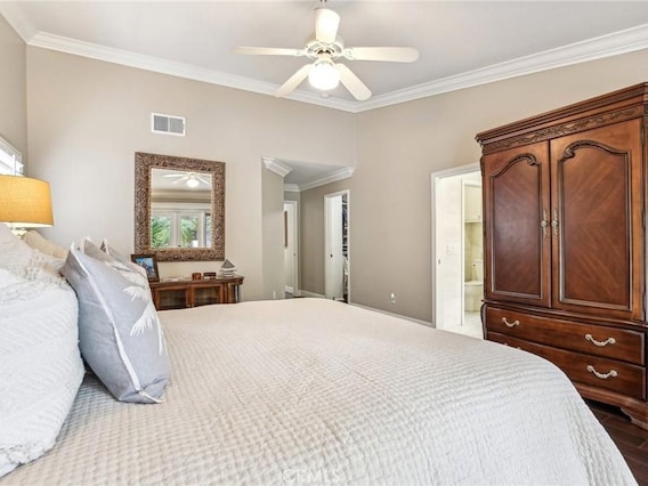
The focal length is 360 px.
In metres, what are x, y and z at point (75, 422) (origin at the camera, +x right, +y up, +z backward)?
(-0.55, -0.40, -0.80)

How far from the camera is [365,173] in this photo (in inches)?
195

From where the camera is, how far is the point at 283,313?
201 cm

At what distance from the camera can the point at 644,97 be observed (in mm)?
2145

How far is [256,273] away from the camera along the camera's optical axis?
424cm

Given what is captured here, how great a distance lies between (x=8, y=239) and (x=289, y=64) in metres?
3.31

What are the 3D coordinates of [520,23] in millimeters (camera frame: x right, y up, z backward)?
(1560, 1740, -2847)

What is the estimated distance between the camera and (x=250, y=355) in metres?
1.27

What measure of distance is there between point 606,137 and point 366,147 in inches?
116

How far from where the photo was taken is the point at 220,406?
874mm

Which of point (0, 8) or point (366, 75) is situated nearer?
point (0, 8)

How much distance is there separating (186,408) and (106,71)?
12.2ft

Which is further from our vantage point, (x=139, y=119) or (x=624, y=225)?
(x=139, y=119)

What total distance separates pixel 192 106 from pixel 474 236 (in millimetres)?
4780

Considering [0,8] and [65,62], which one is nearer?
[0,8]

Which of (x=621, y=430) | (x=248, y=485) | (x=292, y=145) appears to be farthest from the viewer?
(x=292, y=145)

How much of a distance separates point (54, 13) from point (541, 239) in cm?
410

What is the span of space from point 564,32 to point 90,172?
4.30 meters

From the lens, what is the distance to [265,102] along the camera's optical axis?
428 cm

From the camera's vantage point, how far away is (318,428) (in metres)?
0.78

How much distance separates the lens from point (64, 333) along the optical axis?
80cm

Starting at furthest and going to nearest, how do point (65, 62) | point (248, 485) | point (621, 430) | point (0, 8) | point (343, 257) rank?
point (343, 257) > point (65, 62) > point (0, 8) > point (621, 430) > point (248, 485)

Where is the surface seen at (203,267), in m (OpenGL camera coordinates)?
(-1.31, -0.27, -3.94)
